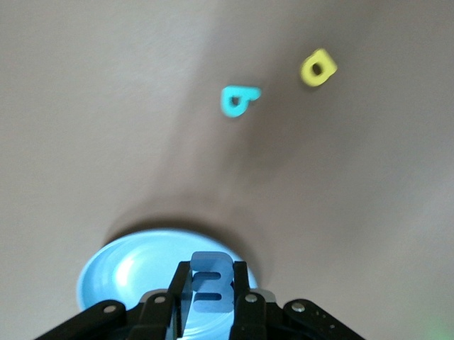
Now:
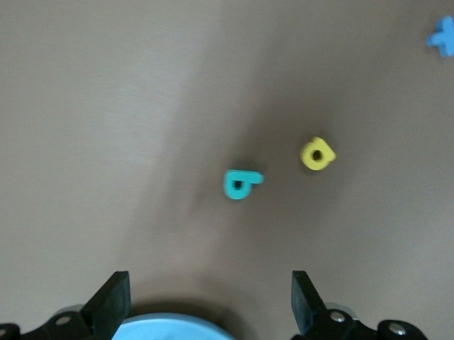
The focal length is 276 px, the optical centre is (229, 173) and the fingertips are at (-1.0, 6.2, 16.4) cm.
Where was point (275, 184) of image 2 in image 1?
[273, 101]
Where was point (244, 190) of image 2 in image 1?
[241, 107]
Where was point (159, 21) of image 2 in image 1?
out of view
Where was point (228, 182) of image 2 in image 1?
[225, 99]
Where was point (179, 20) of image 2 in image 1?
out of view
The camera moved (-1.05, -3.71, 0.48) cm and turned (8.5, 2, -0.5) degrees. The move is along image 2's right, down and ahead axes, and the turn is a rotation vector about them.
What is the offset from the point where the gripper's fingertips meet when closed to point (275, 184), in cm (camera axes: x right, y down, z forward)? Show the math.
In image 1: (273, 101)
Lens distortion: small
Without the rotation = (273, 101) rotated by (-8.5, -2, 0.5) degrees = (263, 144)
Disparity in y = 144 - 184 = -40 px
Pixels from centre = 144 - 173 = -29 px
Depth = (focal length * move down - pixels from centre * move ahead) / disparity = (276 * (-3.71) - (-29) * 0.48) / (-40) = (-1023.96 - (-13.92)) / (-40) = -1010.04 / (-40) = 25.3 cm
Right of the camera = (x - centre x) * depth / focal length = (275 - 229) * 25.3 / 276 = 4.2 cm
Down from the camera = (y - centre y) * depth / focal length = (184 - 173) * 25.3 / 276 = 1.0 cm
From the fingertips = (right, down, depth) - fingertips = (4.2, 1.0, 25.3) - (-1.0, 6.2, 16.4) = (5.2, -5.2, 8.9) cm
Between the fingers? no
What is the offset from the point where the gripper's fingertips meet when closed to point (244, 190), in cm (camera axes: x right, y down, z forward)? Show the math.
In image 1: (241, 107)
Lens distortion: small
Without the rotation = (241, 107) rotated by (-8.5, -2, 0.5) degrees = (232, 149)
Disparity in y = 149 - 190 = -41 px
Pixels from centre = 149 - 173 = -24 px
Depth = (focal length * move down - pixels from centre * move ahead) / disparity = (276 * (-3.71) - (-24) * 0.48) / (-41) = (-1023.96 - (-11.52)) / (-41) = -1012.44 / (-41) = 24.7 cm
Right of the camera = (x - centre x) * depth / focal length = (244 - 229) * 24.7 / 276 = 1.3 cm
Down from the camera = (y - centre y) * depth / focal length = (190 - 173) * 24.7 / 276 = 1.5 cm
From the fingertips = (right, down, depth) - fingertips = (1.3, 1.5, 24.7) - (-1.0, 6.2, 16.4) = (2.3, -4.7, 8.3) cm
Between the fingers? no
